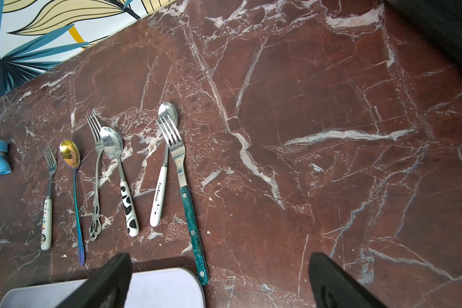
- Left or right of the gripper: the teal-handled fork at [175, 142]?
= left
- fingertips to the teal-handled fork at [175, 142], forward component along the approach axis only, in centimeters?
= 20.7
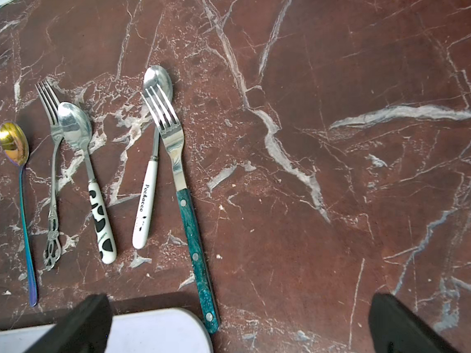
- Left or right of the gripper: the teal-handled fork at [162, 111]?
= left
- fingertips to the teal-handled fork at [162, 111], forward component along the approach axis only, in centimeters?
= 21.3
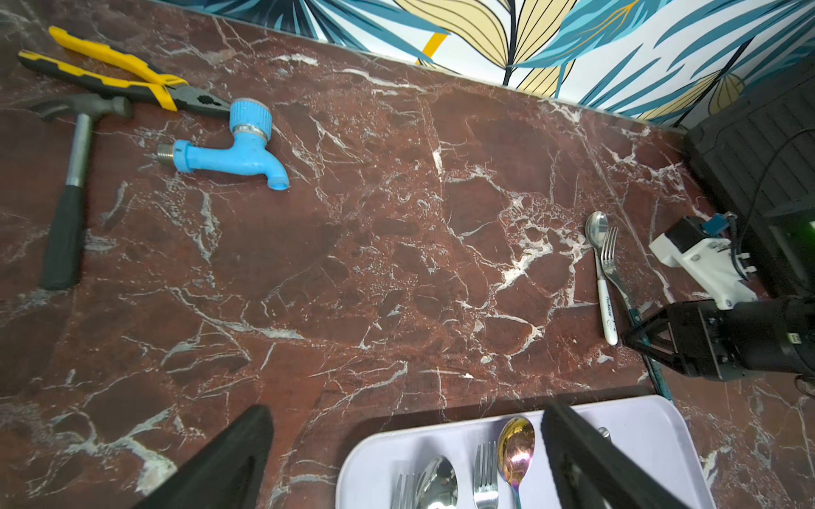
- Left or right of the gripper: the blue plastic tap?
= left
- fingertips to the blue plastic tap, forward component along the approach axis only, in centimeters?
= 22.0
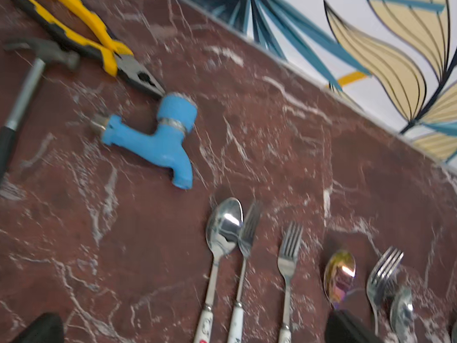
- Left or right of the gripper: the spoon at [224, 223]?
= right
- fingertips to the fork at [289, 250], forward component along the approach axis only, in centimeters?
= 17.6
